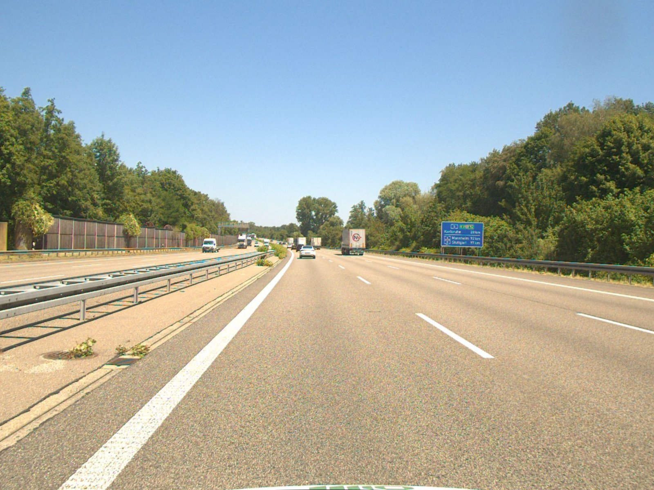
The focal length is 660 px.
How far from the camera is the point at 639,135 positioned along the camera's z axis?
73.8 metres

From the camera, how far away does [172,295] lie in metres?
19.3

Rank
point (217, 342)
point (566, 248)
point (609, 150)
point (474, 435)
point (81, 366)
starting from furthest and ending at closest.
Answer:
point (609, 150)
point (566, 248)
point (217, 342)
point (81, 366)
point (474, 435)

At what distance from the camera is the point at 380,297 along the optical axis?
19.2m

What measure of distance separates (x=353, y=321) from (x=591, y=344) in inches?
186

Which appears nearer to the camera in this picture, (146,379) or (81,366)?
(146,379)

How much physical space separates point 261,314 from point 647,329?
769 cm

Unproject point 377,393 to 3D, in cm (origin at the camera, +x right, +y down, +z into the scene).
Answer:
(53, 148, 694)

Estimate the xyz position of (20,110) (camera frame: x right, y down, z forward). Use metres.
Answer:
(-28.25, -11.86, 60.71)

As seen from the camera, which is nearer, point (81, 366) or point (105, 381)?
point (105, 381)

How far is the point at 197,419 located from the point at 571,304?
535 inches

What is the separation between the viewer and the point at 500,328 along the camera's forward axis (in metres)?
12.3

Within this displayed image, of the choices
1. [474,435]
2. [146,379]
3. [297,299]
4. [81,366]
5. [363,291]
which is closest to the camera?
[474,435]

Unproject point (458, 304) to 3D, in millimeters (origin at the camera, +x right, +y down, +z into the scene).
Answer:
(3458, 1481, 17316)

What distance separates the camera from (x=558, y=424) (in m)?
5.71

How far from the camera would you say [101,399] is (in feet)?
21.4

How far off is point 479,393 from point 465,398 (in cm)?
35

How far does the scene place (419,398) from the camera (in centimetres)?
664

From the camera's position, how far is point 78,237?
232ft

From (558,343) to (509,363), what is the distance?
2.19 meters

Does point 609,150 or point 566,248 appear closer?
point 566,248

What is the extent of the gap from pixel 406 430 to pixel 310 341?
5.09 m

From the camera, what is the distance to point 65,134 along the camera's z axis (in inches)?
2686
